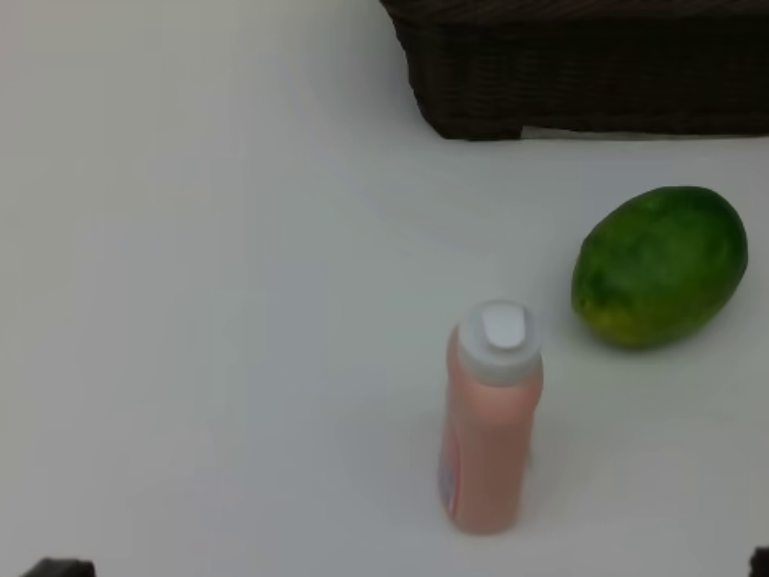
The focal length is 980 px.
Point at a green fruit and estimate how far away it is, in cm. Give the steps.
Position in the image: (662, 264)
Endpoints: (595, 331), (725, 201)
Size in the image = √((725 − 595)² + (331 − 201)²) = 184 px
True size ≈ 7.9 cm
Distance from the camera = focal length × true size ÷ size in the image = 980 × 7.9 ÷ 184 = 42.1 cm
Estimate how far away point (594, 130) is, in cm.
53.8
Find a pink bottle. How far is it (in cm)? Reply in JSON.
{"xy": [495, 378], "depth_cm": 31.9}
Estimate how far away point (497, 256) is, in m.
0.492
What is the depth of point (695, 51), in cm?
48.0
